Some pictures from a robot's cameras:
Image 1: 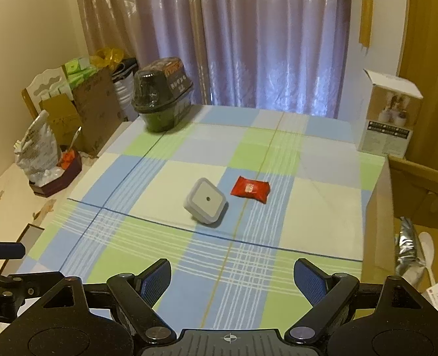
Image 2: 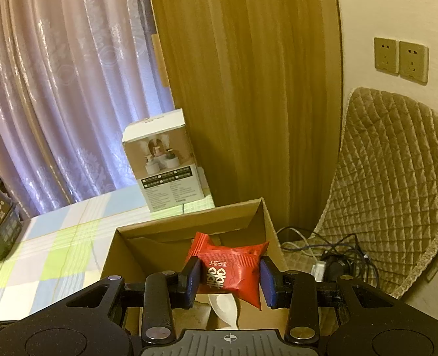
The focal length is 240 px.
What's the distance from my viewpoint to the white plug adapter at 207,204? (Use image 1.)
41.6 centimetres
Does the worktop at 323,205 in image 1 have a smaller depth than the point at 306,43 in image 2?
Yes
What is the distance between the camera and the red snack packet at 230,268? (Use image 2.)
12.9 centimetres
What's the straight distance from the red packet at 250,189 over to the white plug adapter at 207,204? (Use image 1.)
9.2 centimetres
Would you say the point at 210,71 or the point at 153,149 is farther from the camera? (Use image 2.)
The point at 210,71
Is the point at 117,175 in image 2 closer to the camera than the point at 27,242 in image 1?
No
